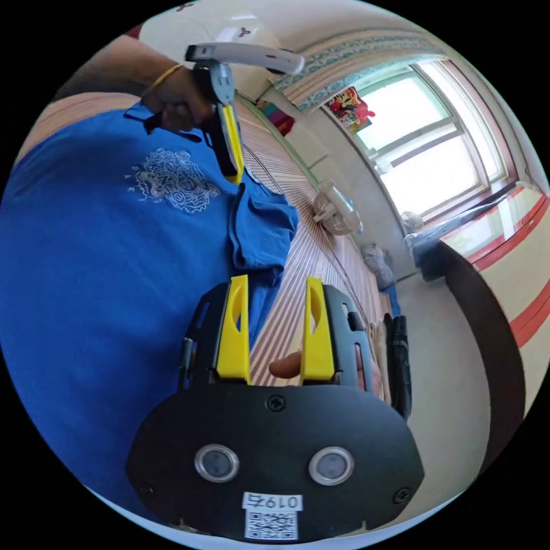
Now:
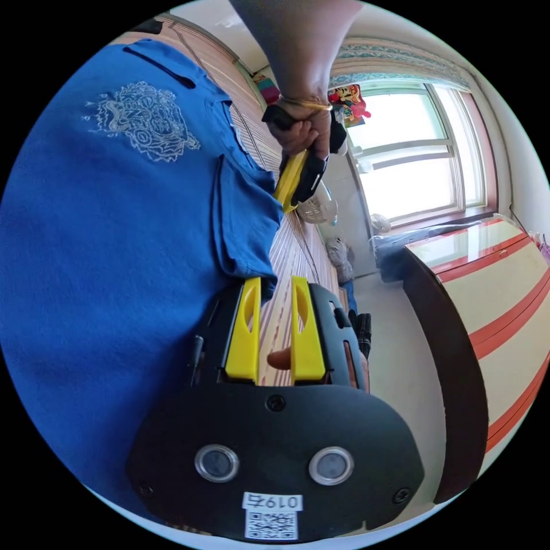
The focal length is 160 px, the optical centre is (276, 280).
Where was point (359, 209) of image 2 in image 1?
[388, 211]
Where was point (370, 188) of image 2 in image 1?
[394, 187]
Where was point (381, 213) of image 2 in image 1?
[411, 210]
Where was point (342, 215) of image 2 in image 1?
[374, 220]
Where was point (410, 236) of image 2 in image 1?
[443, 228]
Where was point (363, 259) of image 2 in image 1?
[402, 261]
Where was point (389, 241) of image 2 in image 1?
[423, 237]
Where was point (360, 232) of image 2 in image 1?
[394, 233]
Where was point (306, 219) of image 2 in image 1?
[335, 231]
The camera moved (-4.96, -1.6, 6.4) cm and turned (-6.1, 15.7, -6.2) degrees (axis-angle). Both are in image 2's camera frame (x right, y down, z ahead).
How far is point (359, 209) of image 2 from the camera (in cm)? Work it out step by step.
Same point in image 1: (388, 211)
Lens distortion: too large to triangulate
Depth: about 176.1 cm
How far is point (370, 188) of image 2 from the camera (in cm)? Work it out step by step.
Same point in image 1: (394, 187)
Lens distortion: too large to triangulate
Depth: about 178.4 cm
